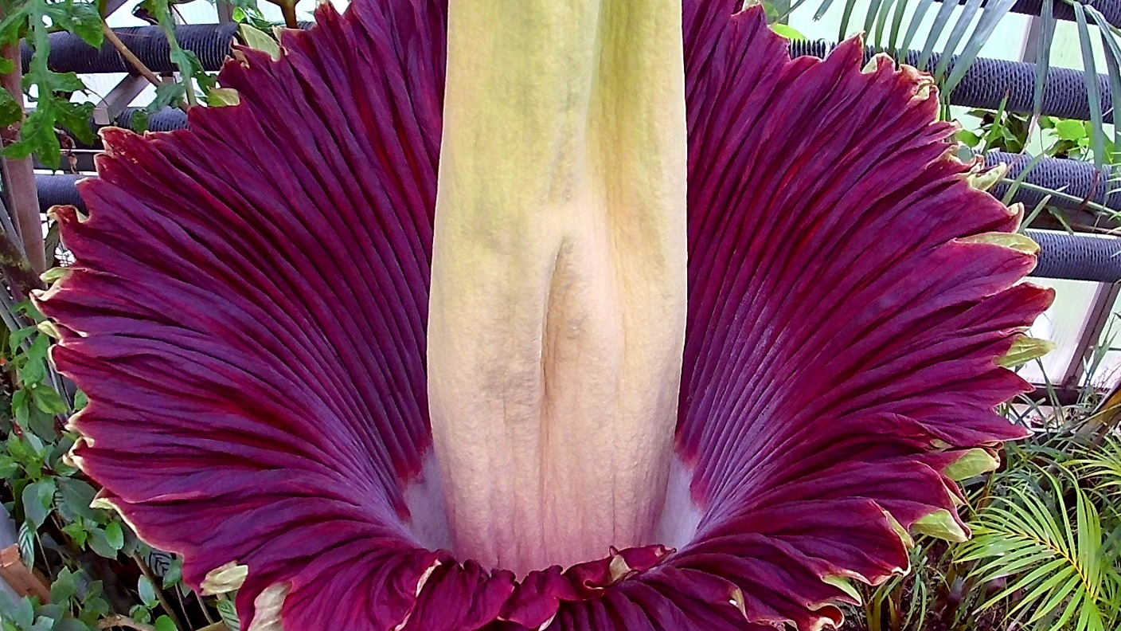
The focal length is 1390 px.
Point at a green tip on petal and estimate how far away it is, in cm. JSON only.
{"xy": [1005, 241], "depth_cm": 117.8}
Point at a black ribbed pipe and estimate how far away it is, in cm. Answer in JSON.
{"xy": [1001, 84], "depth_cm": 177.0}
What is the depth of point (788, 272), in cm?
130.3
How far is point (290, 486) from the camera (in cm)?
110.8
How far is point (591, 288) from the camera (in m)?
1.166
